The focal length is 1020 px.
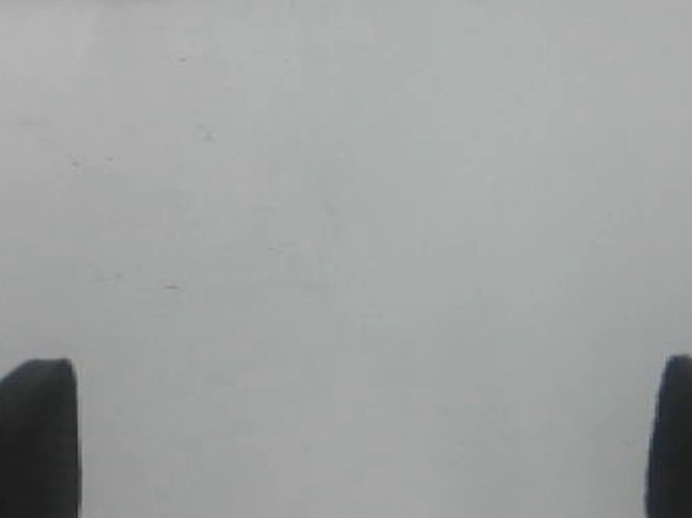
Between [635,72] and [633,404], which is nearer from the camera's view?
[633,404]

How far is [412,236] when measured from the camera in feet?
1.436

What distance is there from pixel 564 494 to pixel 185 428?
0.459 ft

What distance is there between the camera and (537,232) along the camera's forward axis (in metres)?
0.440

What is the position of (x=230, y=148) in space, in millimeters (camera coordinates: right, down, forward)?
(-53, -51, 465)

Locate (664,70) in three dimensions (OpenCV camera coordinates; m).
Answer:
(0.157, -0.093, 0.497)

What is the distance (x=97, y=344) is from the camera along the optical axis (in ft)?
1.339

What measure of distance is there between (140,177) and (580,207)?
0.195 metres

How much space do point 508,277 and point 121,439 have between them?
0.166 meters

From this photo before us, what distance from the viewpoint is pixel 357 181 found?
1.491 feet

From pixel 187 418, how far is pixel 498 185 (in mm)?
169

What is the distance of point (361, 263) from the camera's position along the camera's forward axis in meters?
0.430

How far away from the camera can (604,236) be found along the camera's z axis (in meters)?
0.439

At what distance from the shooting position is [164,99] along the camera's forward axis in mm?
482

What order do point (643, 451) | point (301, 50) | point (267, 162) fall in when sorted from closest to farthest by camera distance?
point (643, 451), point (267, 162), point (301, 50)

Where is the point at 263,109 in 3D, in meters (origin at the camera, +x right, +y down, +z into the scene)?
(-0.039, -0.071, 0.479)

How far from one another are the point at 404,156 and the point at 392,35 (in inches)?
3.17

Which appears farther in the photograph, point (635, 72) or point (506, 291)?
point (635, 72)

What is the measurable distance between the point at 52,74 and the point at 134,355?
16.3cm

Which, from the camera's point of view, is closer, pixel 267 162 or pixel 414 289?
pixel 414 289

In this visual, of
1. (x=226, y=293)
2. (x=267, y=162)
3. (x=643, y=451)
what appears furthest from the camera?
(x=267, y=162)

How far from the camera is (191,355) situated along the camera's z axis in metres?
0.405

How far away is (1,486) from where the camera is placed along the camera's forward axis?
99mm
